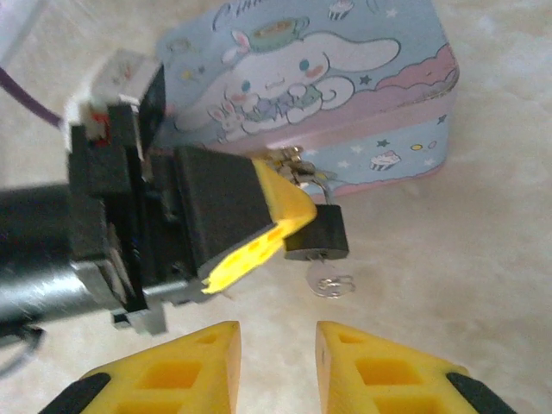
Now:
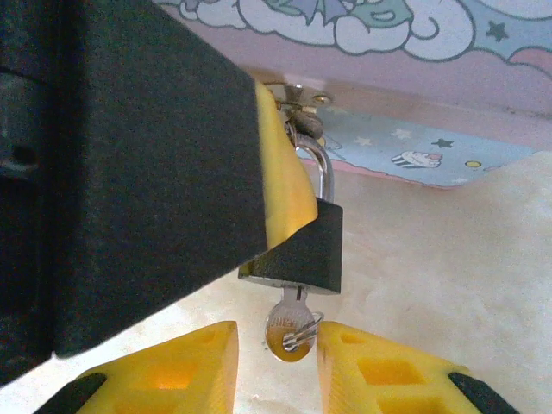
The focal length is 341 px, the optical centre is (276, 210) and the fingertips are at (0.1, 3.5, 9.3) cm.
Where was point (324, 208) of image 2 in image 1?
[323, 208]
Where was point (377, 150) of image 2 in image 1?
[356, 166]
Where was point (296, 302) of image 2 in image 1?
[323, 266]
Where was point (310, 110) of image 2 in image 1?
[295, 158]
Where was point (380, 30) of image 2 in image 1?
[308, 106]
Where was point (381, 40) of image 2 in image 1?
[310, 110]
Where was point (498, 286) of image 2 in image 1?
[508, 246]
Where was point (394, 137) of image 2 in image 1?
[355, 153]
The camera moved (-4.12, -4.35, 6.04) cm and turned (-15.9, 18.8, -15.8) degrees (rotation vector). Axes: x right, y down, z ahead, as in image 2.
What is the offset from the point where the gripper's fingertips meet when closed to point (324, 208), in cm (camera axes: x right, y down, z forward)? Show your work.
Same point in image 1: (323, 208)
Lens distortion: small
Corrected for the turn = (323, 208) rotated by (15.9, -18.8, 15.8) degrees = (223, 108)
Disparity in x = 223 - 324 = -101 px
Pixels from centre = 223 - 276 = -53 px
Depth = (focal length * move right - pixels from centre * move ahead) / disparity = (341 * (-4.12) - (-53) * 6.04) / (-101) = (-1404.92 - (-320.12)) / (-101) = -1084.8 / (-101) = 10.7 cm
Right of the camera = (x - centre x) * depth / focal length = (324 - 276) * 10.7 / 341 = 1.5 cm
Down from the camera = (y - centre y) * depth / focal length = (208 - 210) * 10.7 / 341 = -0.1 cm
Offset = (right, down, depth) - fingertips = (1.5, -0.1, 10.7) - (0.1, 3.5, 9.3) = (1.4, -3.6, 1.4) cm
Between the fingers? no
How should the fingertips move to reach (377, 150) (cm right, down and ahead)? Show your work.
Same point in image 1: (356, 166)
Lens distortion: small
Corrected for the turn = (356, 166) rotated by (15.9, -18.8, 15.8) degrees = (268, 76)
Disparity in x = 268 - 377 = -109 px
Pixels from centre = 268 - 276 = -8 px
Depth = (focal length * move right - pixels from centre * move ahead) / disparity = (341 * (-4.12) - (-8) * 6.04) / (-109) = (-1404.92 - (-48.32)) / (-109) = -1356.6 / (-109) = 12.4 cm
Right of the camera = (x - centre x) * depth / focal length = (377 - 276) * 12.4 / 341 = 3.7 cm
Down from the camera = (y - centre y) * depth / focal length = (150 - 210) * 12.4 / 341 = -2.2 cm
Offset = (right, down, depth) - fingertips = (3.7, -2.2, 12.4) - (0.1, 3.5, 9.3) = (3.6, -5.7, 3.1) cm
Between the fingers? no
